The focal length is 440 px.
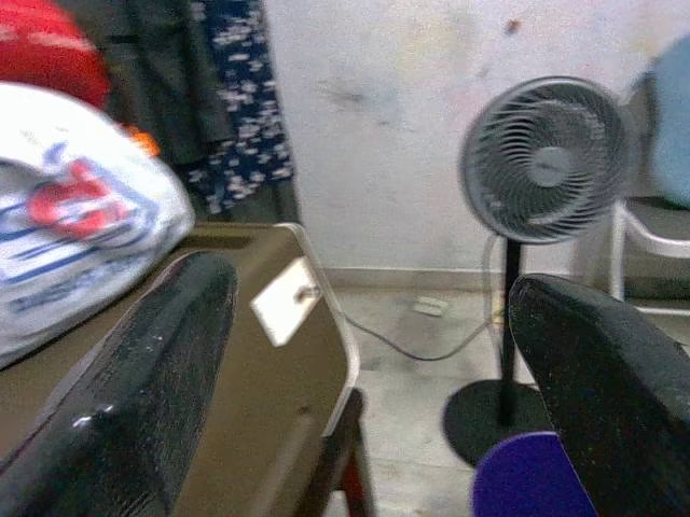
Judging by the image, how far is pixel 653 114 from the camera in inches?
43.52

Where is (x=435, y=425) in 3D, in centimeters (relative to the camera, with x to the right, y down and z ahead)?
(21.3, 40.6, 107.6)

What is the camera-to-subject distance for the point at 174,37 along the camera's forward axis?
0.90 m

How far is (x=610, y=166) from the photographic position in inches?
26.13

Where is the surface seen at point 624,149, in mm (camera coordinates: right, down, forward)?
(414, -168, 652)

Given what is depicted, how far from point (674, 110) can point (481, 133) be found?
715mm

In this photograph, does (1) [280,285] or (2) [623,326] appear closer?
(2) [623,326]

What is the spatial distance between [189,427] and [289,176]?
1.28m

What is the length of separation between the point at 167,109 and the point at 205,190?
0.19m

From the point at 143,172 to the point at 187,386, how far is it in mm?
471

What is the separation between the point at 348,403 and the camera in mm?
591

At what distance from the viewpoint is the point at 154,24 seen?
34.28 inches

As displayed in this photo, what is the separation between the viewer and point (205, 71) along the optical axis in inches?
36.48

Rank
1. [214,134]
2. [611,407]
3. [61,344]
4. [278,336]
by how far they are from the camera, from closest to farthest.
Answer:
[611,407]
[61,344]
[278,336]
[214,134]

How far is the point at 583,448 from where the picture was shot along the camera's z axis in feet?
0.25

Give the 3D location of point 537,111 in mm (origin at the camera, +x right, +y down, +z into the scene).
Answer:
(284, -225, 656)

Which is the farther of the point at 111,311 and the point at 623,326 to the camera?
the point at 111,311

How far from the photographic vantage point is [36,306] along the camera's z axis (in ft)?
1.16

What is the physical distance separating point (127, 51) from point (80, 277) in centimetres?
67.9

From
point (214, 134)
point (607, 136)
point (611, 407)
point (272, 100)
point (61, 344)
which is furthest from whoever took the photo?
point (272, 100)

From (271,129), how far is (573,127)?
0.83 meters

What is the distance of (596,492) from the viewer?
2.87 inches

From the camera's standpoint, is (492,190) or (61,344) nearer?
(61,344)
